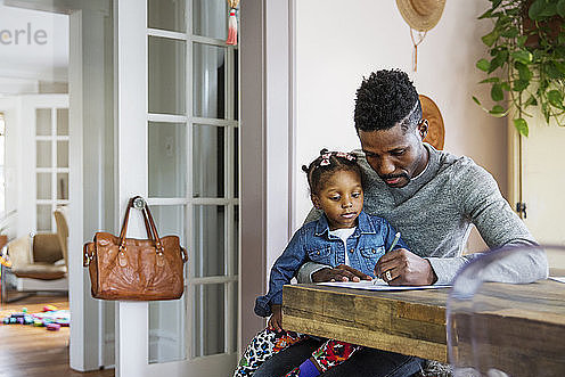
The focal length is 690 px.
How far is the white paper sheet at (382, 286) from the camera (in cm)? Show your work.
Endpoints: (321, 283), (443, 288)
Actual size ≈ 28.5 cm
Size in pixels = √((443 − 321)² + (288 − 283)²) = 122 px
Distance = focal length × actual size / size in pixels = 690 × 28.5 / 122 = 161.2 cm
